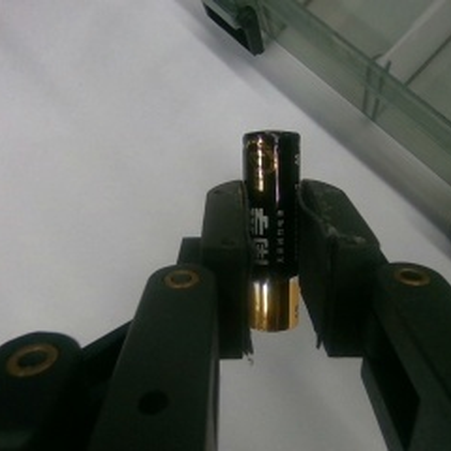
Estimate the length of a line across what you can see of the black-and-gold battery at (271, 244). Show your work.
Actual size ≈ 4.3 cm
Edges: (271, 132), (271, 329)
Size in pixels = 329 − 132 = 197 px
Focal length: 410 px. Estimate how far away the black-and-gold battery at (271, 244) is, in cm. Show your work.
Depth = focal length × actual size / size in pixels = 410 × 4.3 / 197 = 8.9 cm
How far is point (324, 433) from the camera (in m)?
0.136
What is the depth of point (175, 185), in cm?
15.8
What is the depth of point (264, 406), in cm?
14.2
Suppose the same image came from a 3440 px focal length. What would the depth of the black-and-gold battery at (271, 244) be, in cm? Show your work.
Depth = focal length × actual size / size in pixels = 3440 × 4.3 / 197 = 75.1 cm
